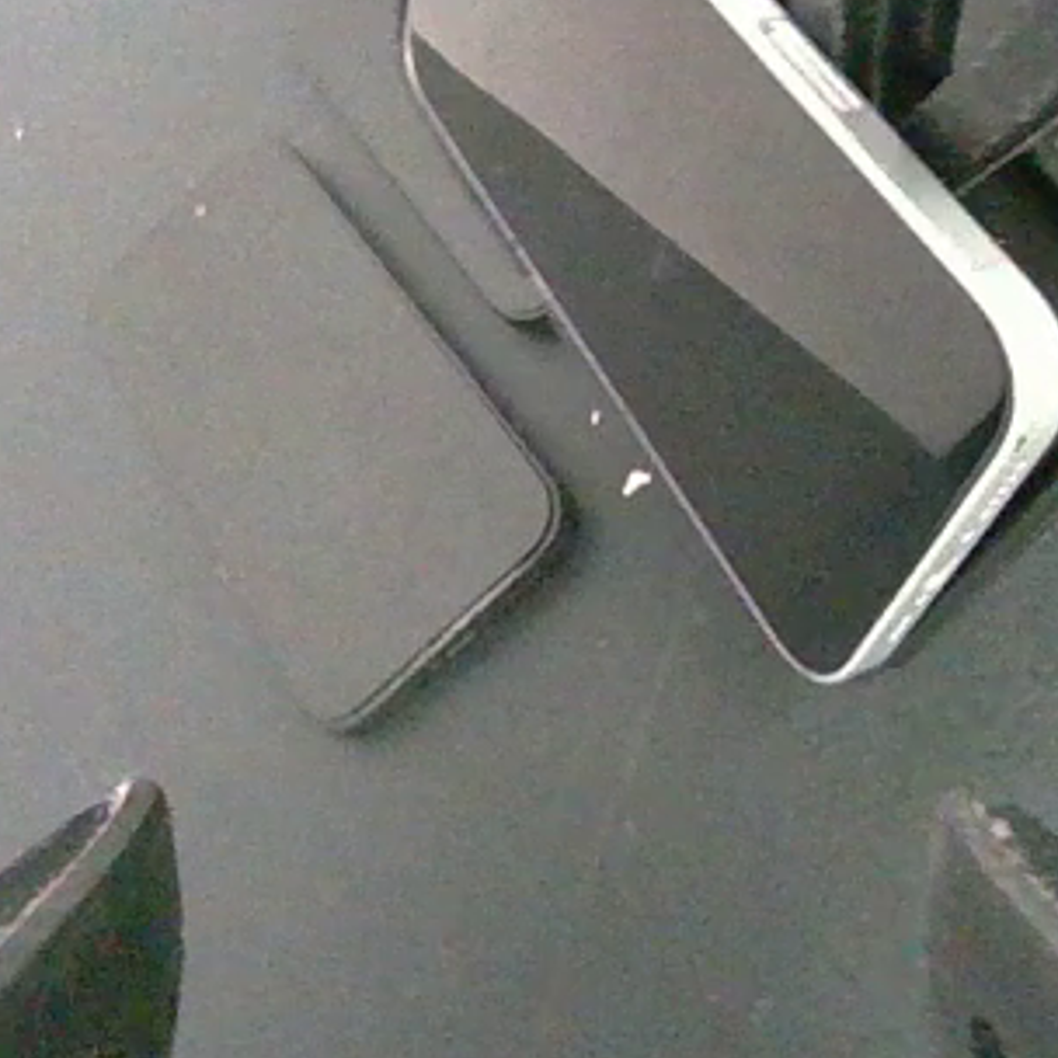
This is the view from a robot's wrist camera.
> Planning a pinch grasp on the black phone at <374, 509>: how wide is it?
6.9 centimetres
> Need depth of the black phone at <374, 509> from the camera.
29.1 centimetres
